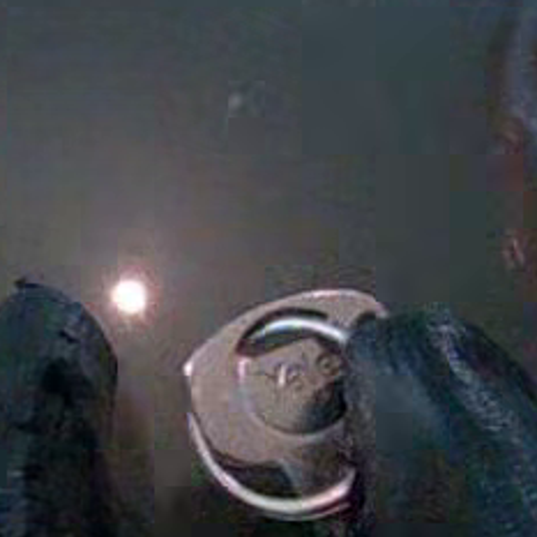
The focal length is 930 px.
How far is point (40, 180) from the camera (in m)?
0.124
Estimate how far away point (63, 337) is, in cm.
8.0
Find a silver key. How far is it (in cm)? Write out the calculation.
Pixel: (263, 381)
Edge pixels: (254, 507), (292, 298)
Span in pixels = sqrt((292 - 254)**2 + (507 - 298)**2) = 212 px
Actual span ~ 2.2 cm
Depth = focal length * actual span / span in pixels = 930 * 2.2 / 212 = 9.7 cm
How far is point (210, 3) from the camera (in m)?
0.135
